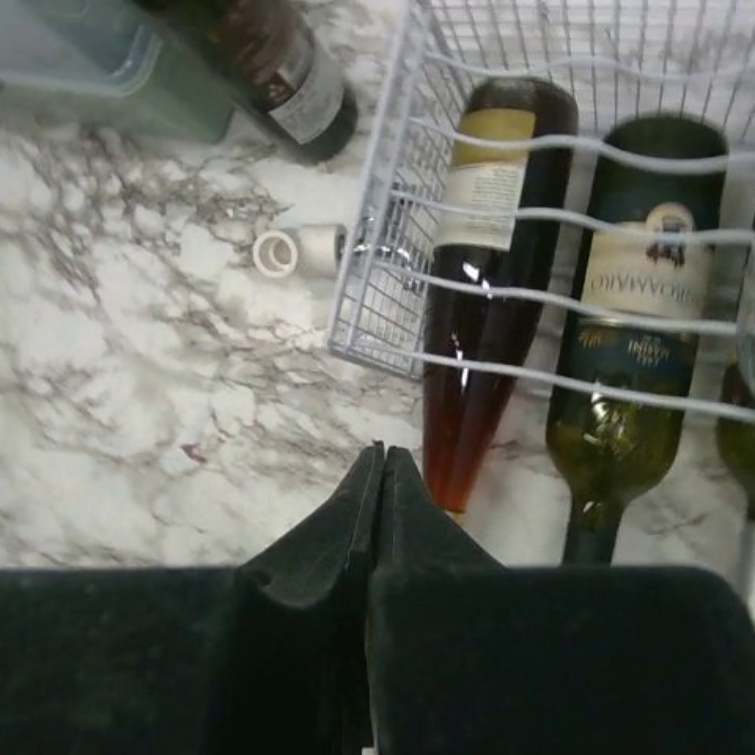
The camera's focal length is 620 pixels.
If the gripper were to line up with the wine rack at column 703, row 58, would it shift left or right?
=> Going by the photo, right.
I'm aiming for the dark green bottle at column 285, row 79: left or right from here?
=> Left, no doubt.
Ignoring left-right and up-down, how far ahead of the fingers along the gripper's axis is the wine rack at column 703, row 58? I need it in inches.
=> About 13.7 inches.
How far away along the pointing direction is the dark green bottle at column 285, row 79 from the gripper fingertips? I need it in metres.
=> Something like 0.320 metres.
